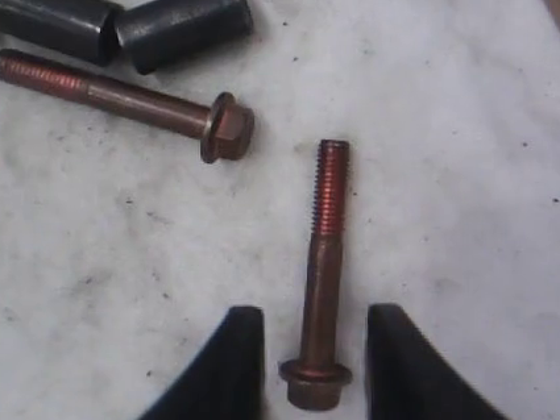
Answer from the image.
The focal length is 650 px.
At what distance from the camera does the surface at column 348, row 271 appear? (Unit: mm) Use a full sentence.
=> Looking through the camera, the surface at column 348, row 271 is about 192 millimeters away.
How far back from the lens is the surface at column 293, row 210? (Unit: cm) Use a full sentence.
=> The camera is separated from the surface at column 293, row 210 by 19.1 centimeters.
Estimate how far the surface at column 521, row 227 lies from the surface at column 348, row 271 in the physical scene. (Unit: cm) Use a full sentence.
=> In the real scene, the surface at column 348, row 271 and the surface at column 521, row 227 are separated by 5.2 centimeters, point to point.
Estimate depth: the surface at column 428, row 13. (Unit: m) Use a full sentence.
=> Relative to the camera, the surface at column 428, row 13 sits at a depth of 0.180 meters.
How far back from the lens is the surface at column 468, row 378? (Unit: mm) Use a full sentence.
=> In camera coordinates, the surface at column 468, row 378 has a depth of 193 millimeters.
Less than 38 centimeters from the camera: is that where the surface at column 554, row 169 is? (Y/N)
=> Y.
